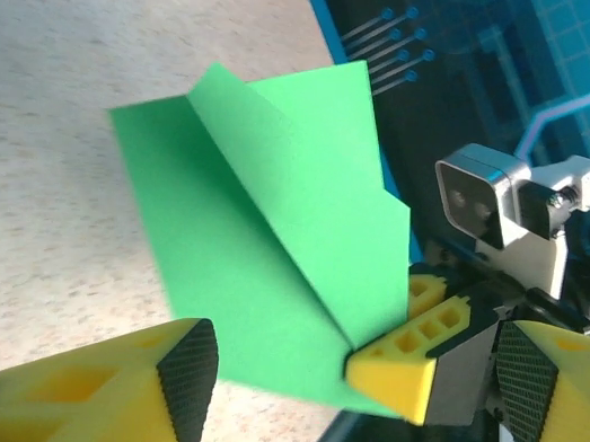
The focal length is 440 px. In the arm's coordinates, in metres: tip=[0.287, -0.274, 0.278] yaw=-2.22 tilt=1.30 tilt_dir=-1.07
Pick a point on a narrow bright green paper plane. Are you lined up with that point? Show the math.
Narrow bright green paper plane: pixel (276, 230)
Going straight down, the gripper lands: left of the image
Error right in the image ≈ 0.013 m
Error up in the image ≈ 0.045 m
Image right, in the arm's axes = (cos(yaw), sin(yaw)) = (cos(-2.22), sin(-2.22)) = (-0.605, -0.797)
Image up, in the arm's axes = (-sin(yaw), cos(yaw)) = (0.797, -0.605)
Move = error right × image right + error up × image up = 0.013 × (-0.605, -0.797) + 0.045 × (0.797, -0.605) = (0.028, -0.038) m
New position = tip + move = (0.287, -0.274) + (0.028, -0.038) = (0.315, -0.312) m
Length of the move = √(0.028² + (-0.038)²) = 0.047 m
Lined up (within 0.02 m)? 0.047 ≥ 0.02, so no
